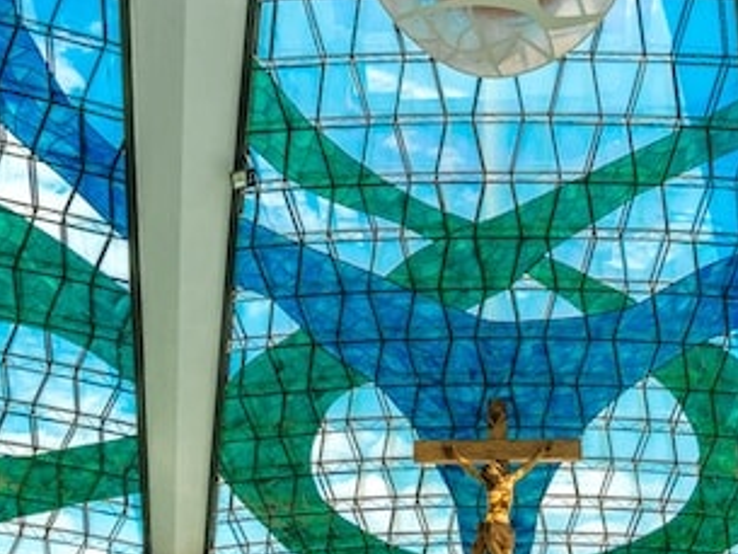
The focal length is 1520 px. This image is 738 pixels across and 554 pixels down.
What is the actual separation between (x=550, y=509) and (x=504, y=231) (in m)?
7.97

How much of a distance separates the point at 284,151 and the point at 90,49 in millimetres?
4005

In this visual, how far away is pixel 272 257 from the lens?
98.0ft

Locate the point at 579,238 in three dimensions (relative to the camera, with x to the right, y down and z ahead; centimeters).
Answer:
(410, -75, 2940)

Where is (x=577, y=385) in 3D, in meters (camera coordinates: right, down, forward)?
(4.46, 2.33, 32.39)

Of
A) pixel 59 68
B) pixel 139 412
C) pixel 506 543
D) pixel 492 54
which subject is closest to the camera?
pixel 492 54

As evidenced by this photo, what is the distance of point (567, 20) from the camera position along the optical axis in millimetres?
12245

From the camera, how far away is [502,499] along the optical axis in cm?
2130

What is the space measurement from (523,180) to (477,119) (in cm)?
172

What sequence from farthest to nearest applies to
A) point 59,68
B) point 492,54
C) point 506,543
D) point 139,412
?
point 139,412, point 59,68, point 506,543, point 492,54

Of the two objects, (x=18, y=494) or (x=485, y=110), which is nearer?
(x=485, y=110)

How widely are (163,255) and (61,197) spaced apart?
216 cm

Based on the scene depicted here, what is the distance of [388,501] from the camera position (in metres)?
34.3

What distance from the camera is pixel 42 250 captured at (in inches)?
1148

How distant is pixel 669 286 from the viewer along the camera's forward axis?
29971 millimetres

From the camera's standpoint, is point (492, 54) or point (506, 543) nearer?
point (492, 54)

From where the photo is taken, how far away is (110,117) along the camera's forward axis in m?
27.1

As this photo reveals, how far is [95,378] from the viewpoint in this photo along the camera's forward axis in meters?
31.4

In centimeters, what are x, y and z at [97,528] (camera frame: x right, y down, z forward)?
(-589, 549, 3389)

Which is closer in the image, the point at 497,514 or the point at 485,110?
the point at 497,514

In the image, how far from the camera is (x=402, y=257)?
2998 cm

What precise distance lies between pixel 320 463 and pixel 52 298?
722cm

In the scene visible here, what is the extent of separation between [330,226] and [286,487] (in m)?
7.33
